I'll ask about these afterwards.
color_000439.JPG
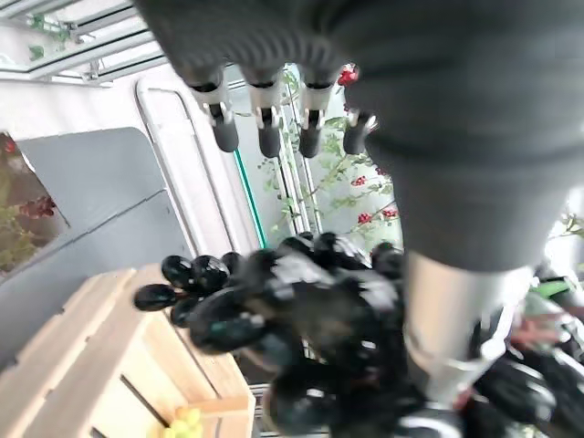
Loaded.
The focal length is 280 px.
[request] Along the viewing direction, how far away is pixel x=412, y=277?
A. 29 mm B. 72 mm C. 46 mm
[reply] B. 72 mm
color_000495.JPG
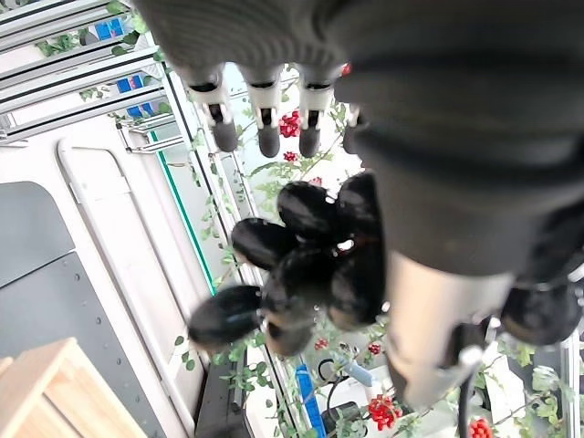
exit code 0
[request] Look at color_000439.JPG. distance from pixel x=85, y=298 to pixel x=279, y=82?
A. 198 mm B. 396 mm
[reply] B. 396 mm
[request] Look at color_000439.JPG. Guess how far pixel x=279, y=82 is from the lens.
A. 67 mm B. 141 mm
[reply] B. 141 mm
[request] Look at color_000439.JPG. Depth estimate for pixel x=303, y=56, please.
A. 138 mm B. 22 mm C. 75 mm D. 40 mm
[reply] C. 75 mm
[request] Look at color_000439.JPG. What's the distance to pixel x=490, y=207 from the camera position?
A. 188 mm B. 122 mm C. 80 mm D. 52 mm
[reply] D. 52 mm
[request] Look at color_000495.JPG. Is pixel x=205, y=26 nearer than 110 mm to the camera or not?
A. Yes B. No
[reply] A. Yes
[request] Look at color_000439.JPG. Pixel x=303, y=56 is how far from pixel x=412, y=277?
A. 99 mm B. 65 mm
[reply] B. 65 mm
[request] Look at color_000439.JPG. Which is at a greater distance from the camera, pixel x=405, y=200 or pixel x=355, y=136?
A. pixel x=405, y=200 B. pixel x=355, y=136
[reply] B. pixel x=355, y=136
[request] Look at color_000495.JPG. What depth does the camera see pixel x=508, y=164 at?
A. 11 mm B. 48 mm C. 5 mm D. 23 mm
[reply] B. 48 mm
